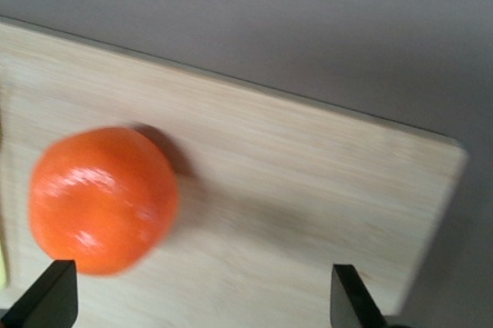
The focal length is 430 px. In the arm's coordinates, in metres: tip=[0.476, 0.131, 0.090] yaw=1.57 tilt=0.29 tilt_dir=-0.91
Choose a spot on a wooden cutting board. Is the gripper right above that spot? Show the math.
Wooden cutting board: pixel (295, 199)
Spot straight below the gripper: (247, 195)
Error right in the image ≈ 0.027 m
Error up in the image ≈ 0.000 m
Image right, in the arm's axes = (cos(yaw), sin(yaw)) = (cos(1.57), sin(1.57)) = (0.001, 1.000)
Image up, in the arm's axes = (-sin(yaw), cos(yaw)) = (-1.000, 0.001)
Move = error right × image right + error up × image up = 0.027 × (0.001, 1.000) + 0.000 × (-1.000, 0.001) = (0.000, 0.027) m
Goal = tip + move = (0.476, 0.131) + (0.000, 0.027) = (0.476, 0.158) m
Length of the move = √(0.000² + 0.027²) = 0.027 m
Lined up (within 0.02 m)? 0.027 ≥ 0.02, so no
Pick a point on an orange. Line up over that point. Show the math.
Orange: pixel (102, 201)
Spot straight below the gripper: (247, 195)
Error right in the image ≈ -0.057 m
Error up in the image ≈ 0.018 m
Image right, in the arm's axes = (cos(yaw), sin(yaw)) = (cos(1.57), sin(1.57)) = (0.001, 1.000)
Image up, in the arm's axes = (-sin(yaw), cos(yaw)) = (-1.000, 0.001)
Move = error right × image right + error up × image up = -0.057 × (0.001, 1.000) + 0.018 × (-1.000, 0.001) = (-0.018, -0.057) m
Goal = tip + move = (0.476, 0.131) + (-0.018, -0.057) = (0.458, 0.074) m
Length of the move = √((-0.018)² + (-0.057)²) = 0.060 m
Already lined up (within 0.02 m)? 0.060 ≥ 0.02, so no
